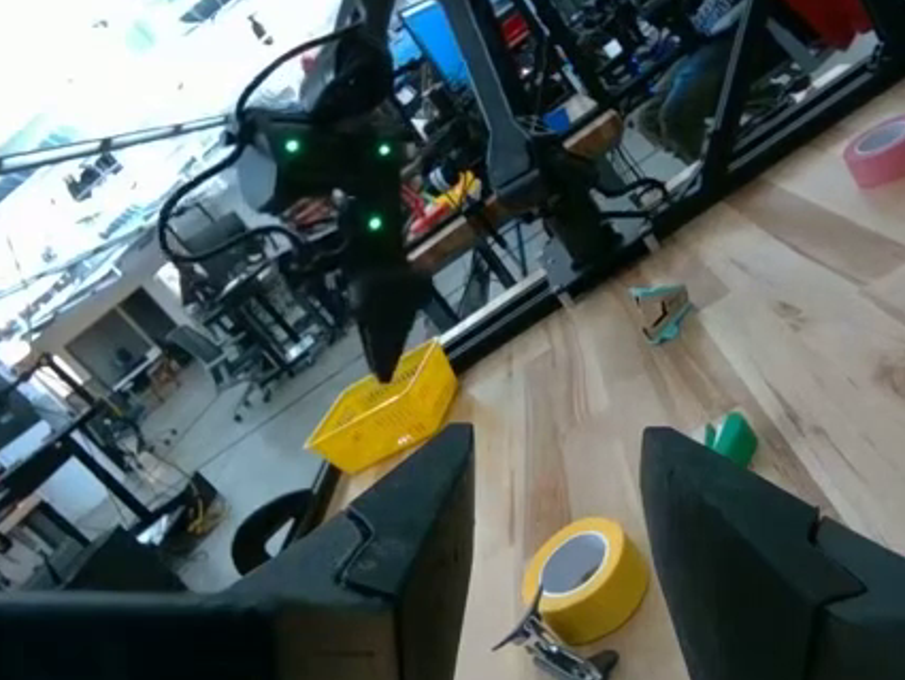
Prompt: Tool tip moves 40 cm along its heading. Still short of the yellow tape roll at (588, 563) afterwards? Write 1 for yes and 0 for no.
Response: 0

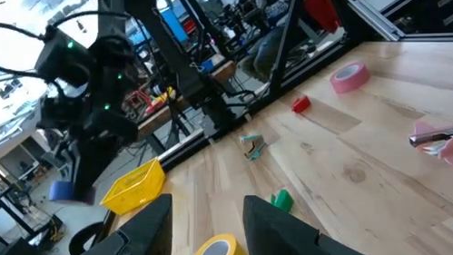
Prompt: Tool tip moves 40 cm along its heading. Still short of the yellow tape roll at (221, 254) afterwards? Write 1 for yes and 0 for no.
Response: 0

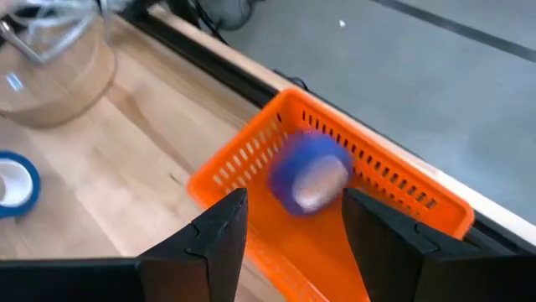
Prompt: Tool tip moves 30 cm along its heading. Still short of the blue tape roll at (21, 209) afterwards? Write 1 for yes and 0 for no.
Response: 0

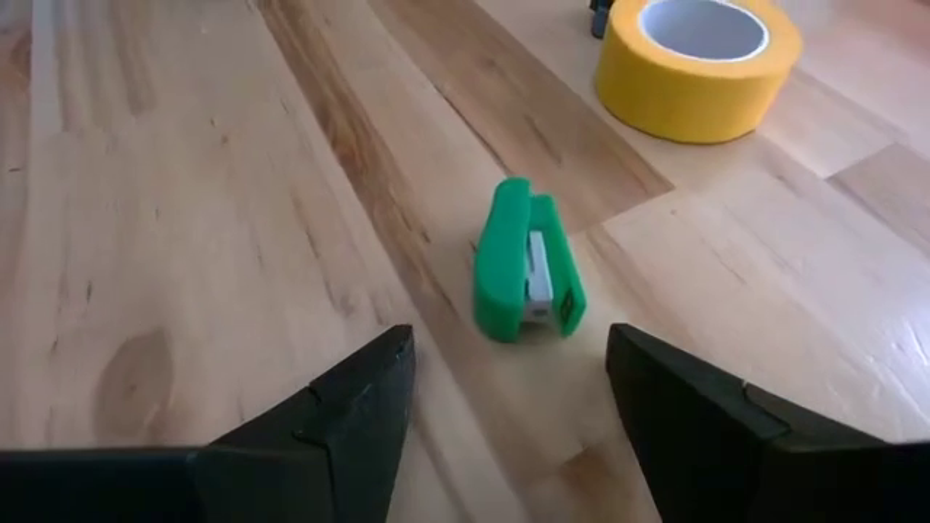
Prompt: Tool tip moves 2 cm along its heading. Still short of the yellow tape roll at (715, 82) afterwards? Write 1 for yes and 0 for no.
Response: 1

